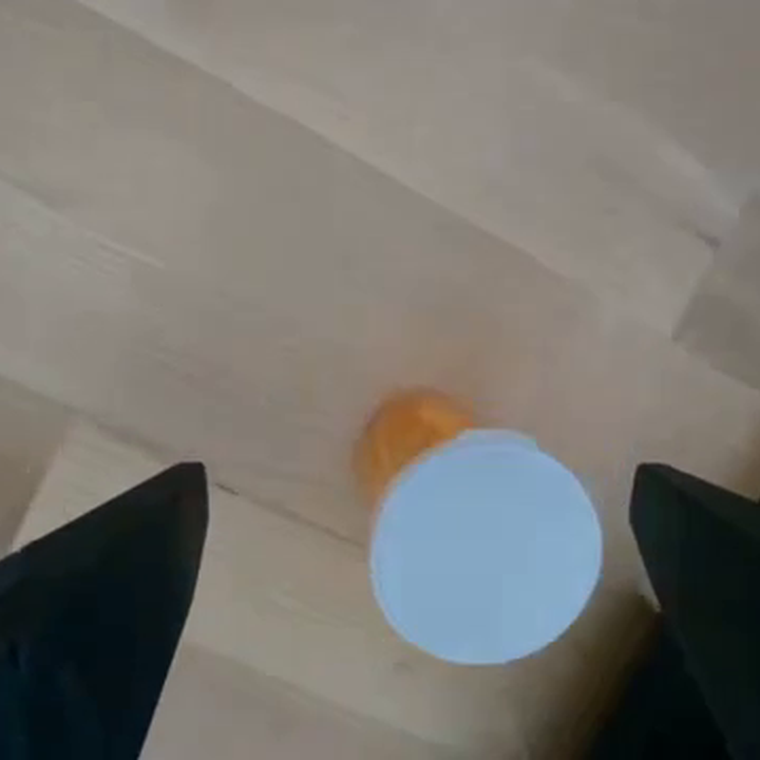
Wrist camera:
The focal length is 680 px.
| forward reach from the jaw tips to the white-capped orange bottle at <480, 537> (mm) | 16 |
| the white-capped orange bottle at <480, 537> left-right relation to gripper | right |
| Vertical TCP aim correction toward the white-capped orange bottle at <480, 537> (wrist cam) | down |
